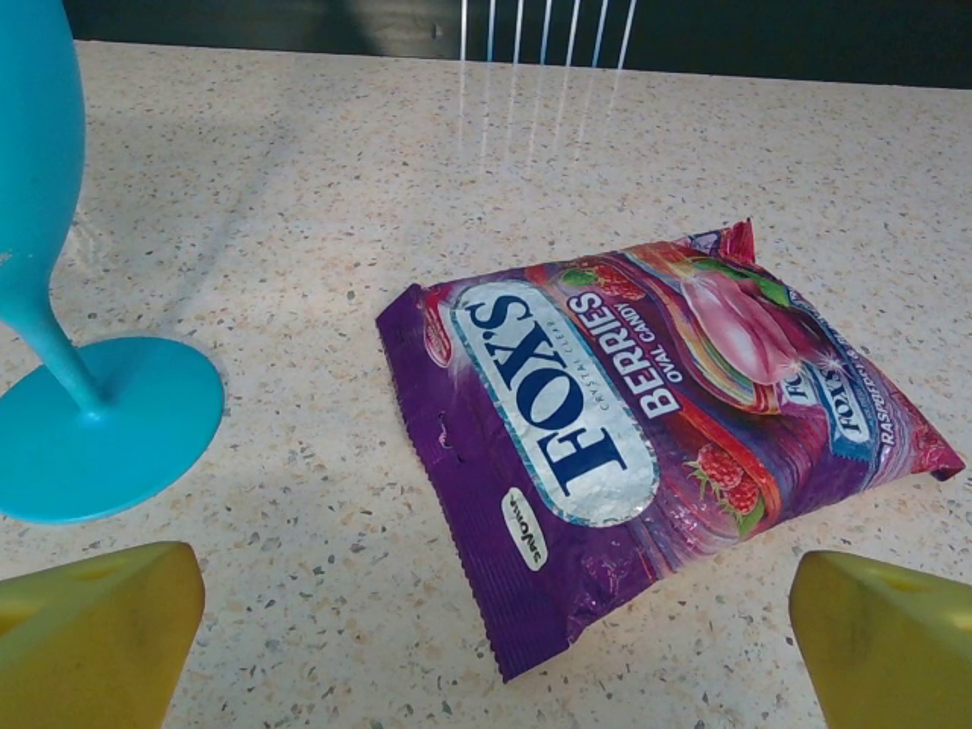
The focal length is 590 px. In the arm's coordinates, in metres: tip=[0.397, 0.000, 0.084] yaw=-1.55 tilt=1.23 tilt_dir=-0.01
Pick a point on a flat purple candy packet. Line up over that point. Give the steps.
Flat purple candy packet: at (669, 441)
Going straight down, the gripper lands at: (472, 705)
Gap right in the image ~ 0.053 m
Gap up in the image ~ 0.061 m
Image right, in the arm's axes = (cos(yaw), sin(yaw)) = (cos(-1.55), sin(-1.55)) = (0.021, -1.000)
Image up, in the arm's axes = (-sin(yaw), cos(yaw)) = (1.000, 0.021)
Move = gap right * image right + gap up * image up = 0.053 * (0.021, -1.000) + 0.061 * (1.000, 0.021) = (0.062, -0.052) m
Goal = tip + move = (0.397, 0.000) + (0.062, -0.052) = (0.459, -0.052) m
Distance to move = sqrt(0.062**2 + (-0.052)**2) = 0.081 m
Lined up already (within 0.02 m)? 0.081 >= 0.02, so no
